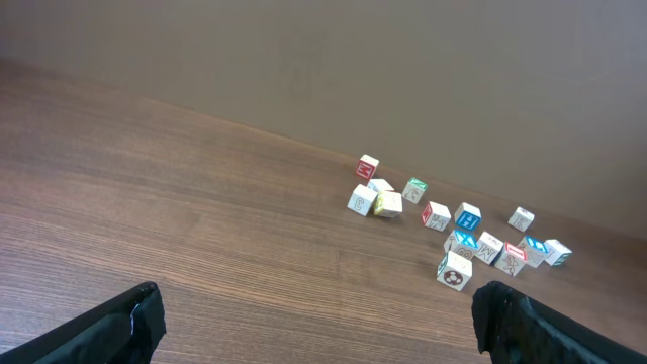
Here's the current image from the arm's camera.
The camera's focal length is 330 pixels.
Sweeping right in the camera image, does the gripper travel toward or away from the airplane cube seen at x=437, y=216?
toward

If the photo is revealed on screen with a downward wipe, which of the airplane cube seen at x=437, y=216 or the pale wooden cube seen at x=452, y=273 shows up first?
the airplane cube

